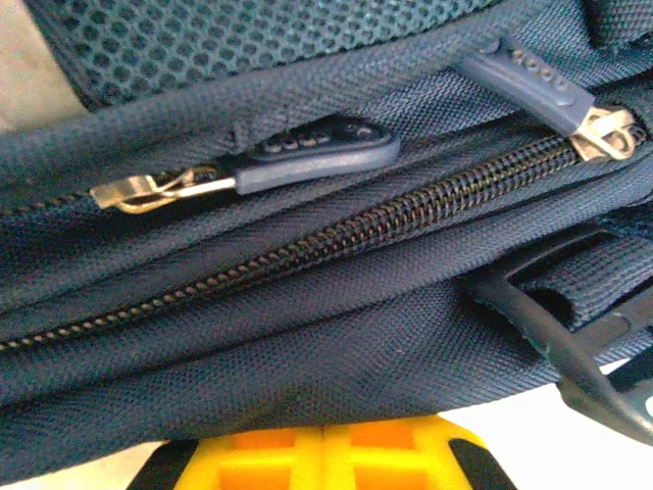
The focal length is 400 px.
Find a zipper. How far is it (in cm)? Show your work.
Location: (393, 222)
Opposite edges: (97, 330), (576, 150)
Size in pixels = √((576 - 97)² + (330 - 150)²) = 512 px
Physical size ≈ 8.9 cm
Depth = focal length · physical size / size in pixels = 400 · 8.9 / 512 = 7.0 cm
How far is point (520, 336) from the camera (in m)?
0.072
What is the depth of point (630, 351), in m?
0.068
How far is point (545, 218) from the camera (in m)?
0.074
